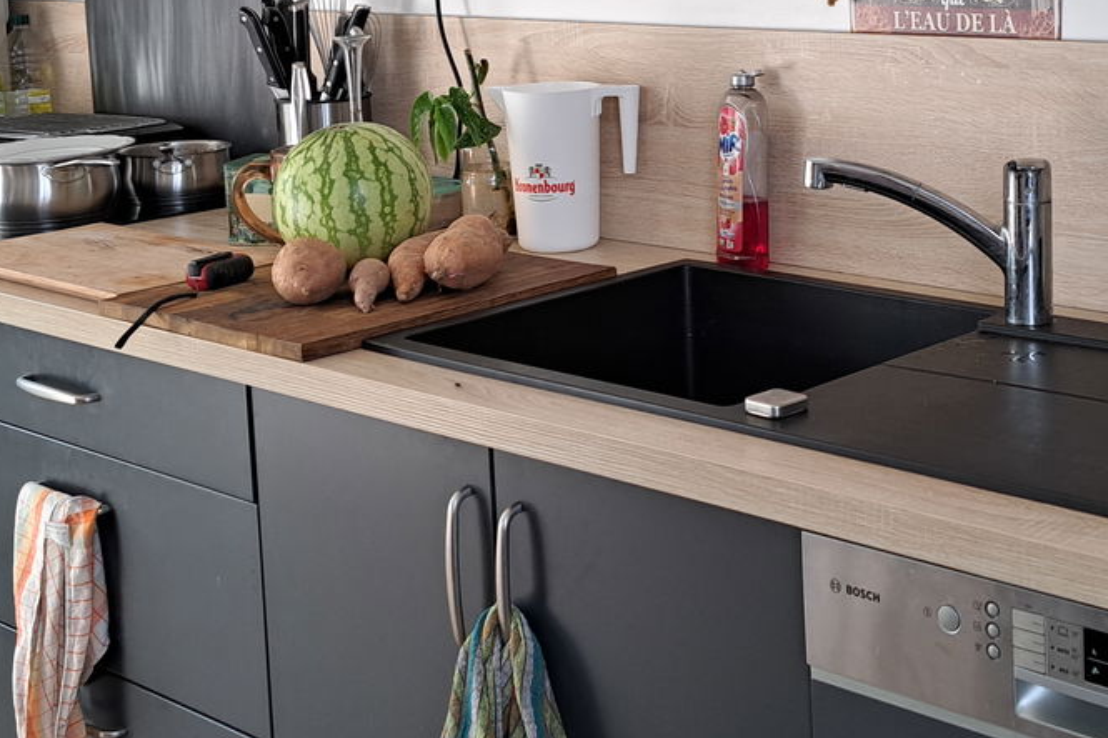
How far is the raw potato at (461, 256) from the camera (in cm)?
226.3
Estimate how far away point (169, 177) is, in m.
2.990
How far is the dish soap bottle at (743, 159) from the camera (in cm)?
235.4
